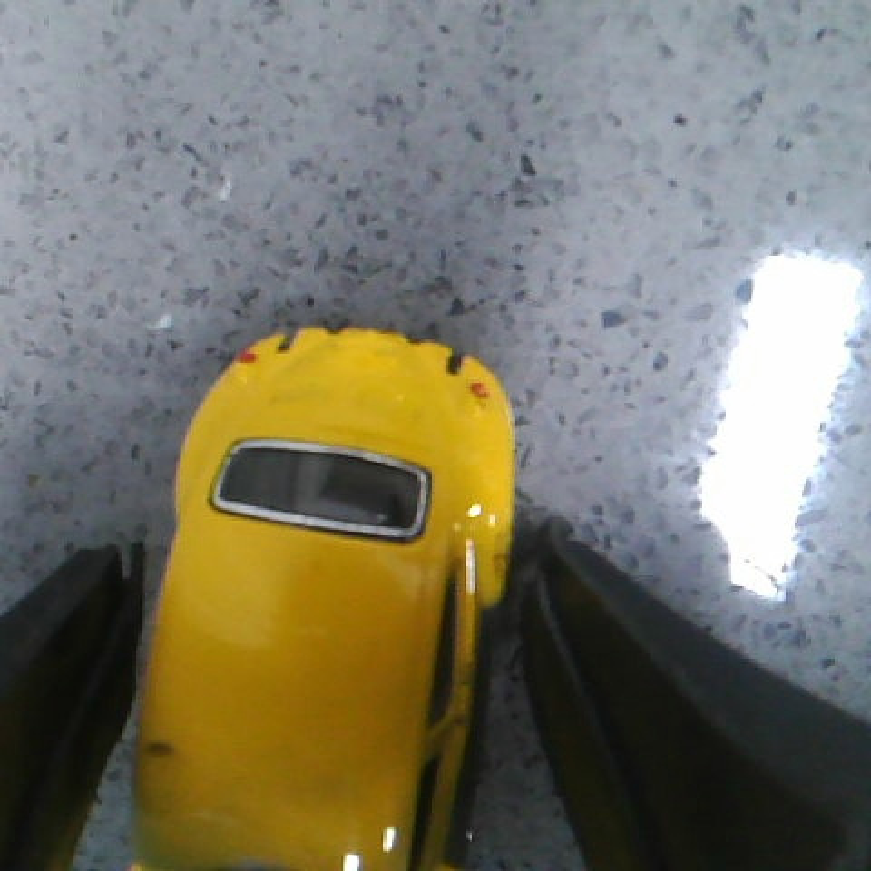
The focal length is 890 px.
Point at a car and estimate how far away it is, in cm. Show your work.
Location: (309, 721)
Endpoints: (162, 584), (481, 634)
Apparent size = √((481 - 162)² + (634 - 584)²) = 323 px
Physical size ≈ 3.9 cm
Distance from the camera = focal length · physical size / apparent size = 890 · 3.9 / 323 = 10.7 cm
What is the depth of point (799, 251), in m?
0.12
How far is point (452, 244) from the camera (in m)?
0.14
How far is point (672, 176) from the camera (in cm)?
13.0
